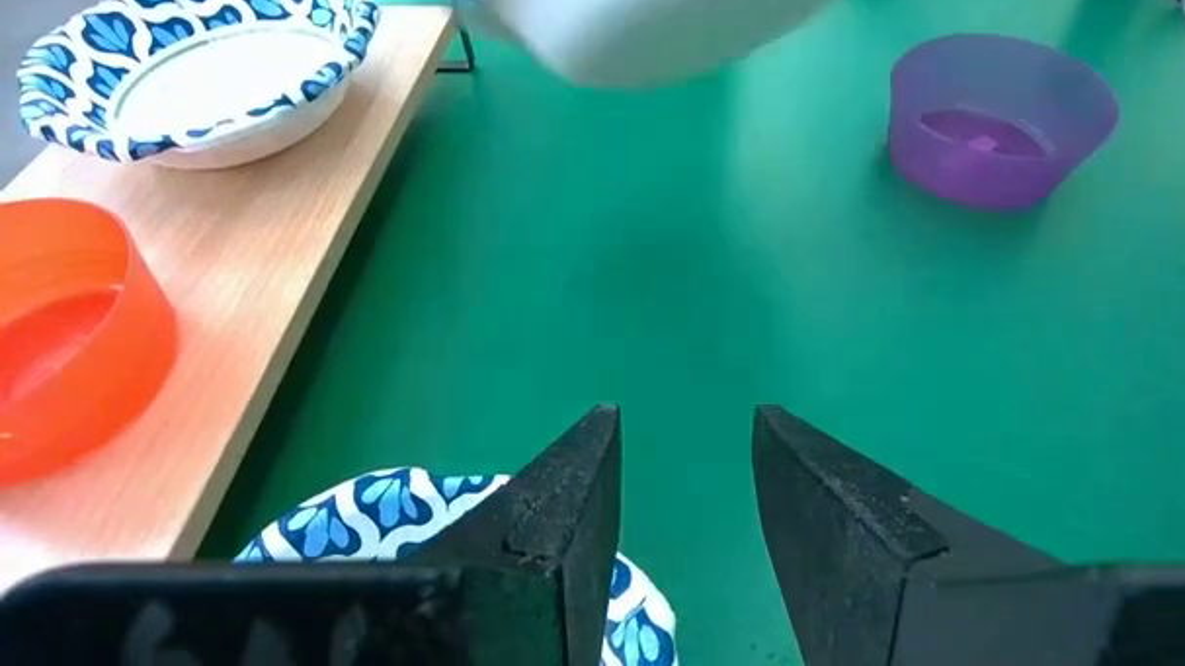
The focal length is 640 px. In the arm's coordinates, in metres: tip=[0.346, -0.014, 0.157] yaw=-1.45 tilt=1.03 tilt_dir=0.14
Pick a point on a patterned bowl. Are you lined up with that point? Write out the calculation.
Patterned bowl: at (188, 77)
Where the gripper would land if lowered straight down: (674, 613)
Error right in the picture ≈ -0.272 m
Error up in the picture ≈ 0.285 m
Picture right, in the arm's axes = (cos(yaw), sin(yaw)) = (cos(-1.45), sin(-1.45)) = (0.121, -0.993)
Picture up, in the arm's axes = (-sin(yaw), cos(yaw)) = (0.993, 0.121)
Move = error right × picture right + error up × picture up = -0.272 × (0.121, -0.993) + 0.285 × (0.993, 0.121) = (0.250, 0.305) m
Goal = tip + move = (0.346, -0.014) + (0.250, 0.305) = (0.596, 0.291) m
Distance to move = √(0.250² + 0.305²) = 0.394 m
Lined up (within 0.02 m)? 0.394 ≥ 0.02, so no
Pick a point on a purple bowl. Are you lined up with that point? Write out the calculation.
Purple bowl: at (1004, 110)
Where the gripper would land if lowered straight down: (674, 613)
Error right in the picture ≈ 0.217 m
Error up in the picture ≈ 0.295 m
Picture right, in the arm's axes = (cos(yaw), sin(yaw)) = (cos(-1.45), sin(-1.45)) = (0.121, -0.993)
Picture up, in the arm's axes = (-sin(yaw), cos(yaw)) = (0.993, 0.121)
Move = error right × picture right + error up × picture up = 0.217 × (0.121, -0.993) + 0.295 × (0.993, 0.121) = (0.319, -0.180) m
Goal = tip + move = (0.346, -0.014) + (0.319, -0.180) = (0.665, -0.194) m
Distance to move = √(0.319² + (-0.180)²) = 0.366 m
Lined up (within 0.02 m)? 0.366 ≥ 0.02, so no
